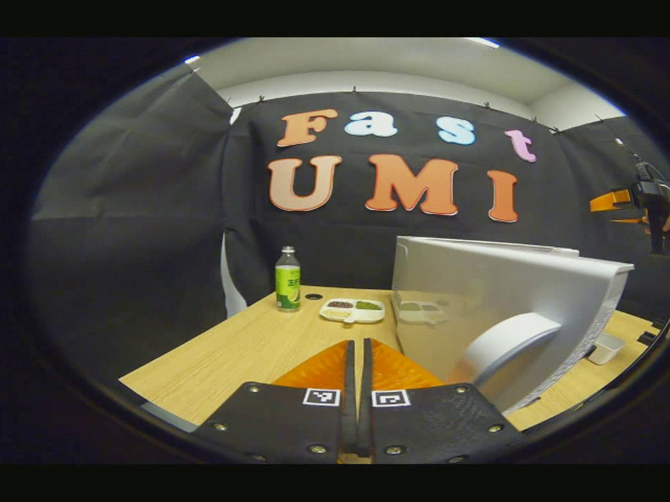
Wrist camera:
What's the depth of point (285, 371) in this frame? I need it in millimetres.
Depth: 296 mm.
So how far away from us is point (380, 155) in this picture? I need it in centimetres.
Its depth is about 83.2 cm.
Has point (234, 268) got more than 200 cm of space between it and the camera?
no
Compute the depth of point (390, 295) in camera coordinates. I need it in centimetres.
Roughly 75.5 cm.
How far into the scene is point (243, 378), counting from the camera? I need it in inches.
10.3 in from the camera.
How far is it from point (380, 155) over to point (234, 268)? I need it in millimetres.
Around 903 mm.
